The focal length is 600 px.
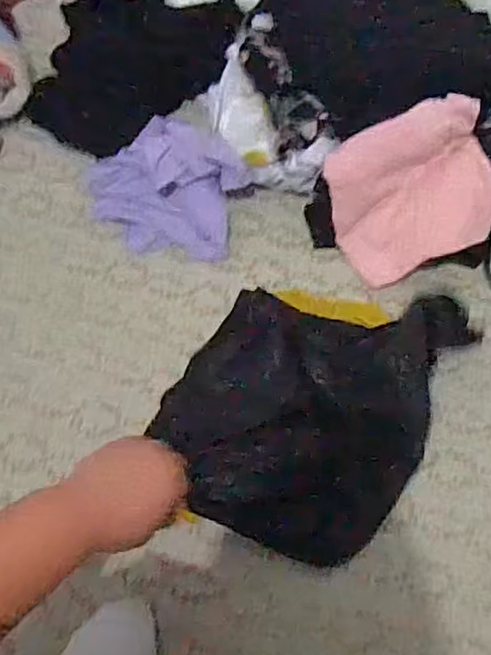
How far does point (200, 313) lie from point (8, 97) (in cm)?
40.0

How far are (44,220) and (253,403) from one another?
361 millimetres

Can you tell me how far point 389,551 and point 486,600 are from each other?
0.102m

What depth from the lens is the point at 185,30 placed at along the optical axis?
0.794 metres

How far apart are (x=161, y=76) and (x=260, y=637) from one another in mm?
668

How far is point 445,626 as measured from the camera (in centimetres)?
58.1

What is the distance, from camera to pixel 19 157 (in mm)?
803

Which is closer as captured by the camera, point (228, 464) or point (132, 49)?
point (228, 464)

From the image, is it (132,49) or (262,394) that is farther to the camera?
(132,49)

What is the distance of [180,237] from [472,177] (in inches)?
14.08

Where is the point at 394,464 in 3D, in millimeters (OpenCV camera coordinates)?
(154, 139, 621)

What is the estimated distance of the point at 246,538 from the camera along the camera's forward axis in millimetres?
613

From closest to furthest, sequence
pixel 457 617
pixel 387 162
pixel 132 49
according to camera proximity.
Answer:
pixel 457 617 → pixel 387 162 → pixel 132 49

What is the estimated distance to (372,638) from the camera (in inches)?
23.00

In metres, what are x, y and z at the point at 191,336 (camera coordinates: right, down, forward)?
(-0.061, 0.009, 0.699)

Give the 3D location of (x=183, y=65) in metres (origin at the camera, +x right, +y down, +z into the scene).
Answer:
(-0.083, -0.354, 0.802)

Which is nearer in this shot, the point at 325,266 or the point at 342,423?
the point at 342,423

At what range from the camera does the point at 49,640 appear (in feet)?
1.924

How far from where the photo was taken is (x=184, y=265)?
0.728 m

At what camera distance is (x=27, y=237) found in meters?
0.767

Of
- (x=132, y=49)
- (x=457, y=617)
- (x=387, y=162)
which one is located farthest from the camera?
(x=132, y=49)

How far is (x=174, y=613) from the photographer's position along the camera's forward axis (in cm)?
59.7

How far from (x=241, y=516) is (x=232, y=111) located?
0.462 meters
